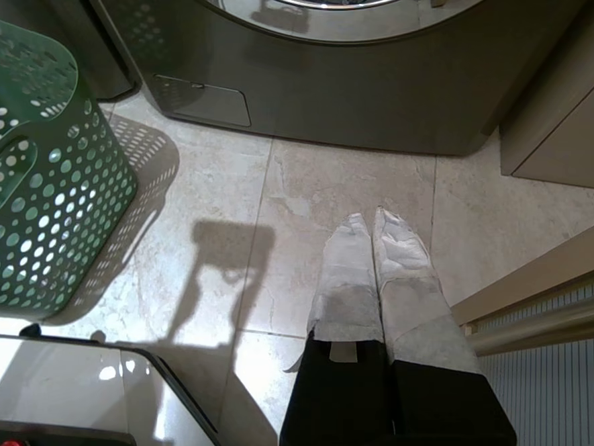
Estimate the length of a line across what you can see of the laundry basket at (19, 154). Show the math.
Physical span ≈ 39.5 cm
Endpoints: (19, 28), (19, 316)
Span in the image = 316 - 28 = 288 px
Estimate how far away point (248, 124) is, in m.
0.82
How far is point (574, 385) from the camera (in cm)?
38.7
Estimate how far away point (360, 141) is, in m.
0.82
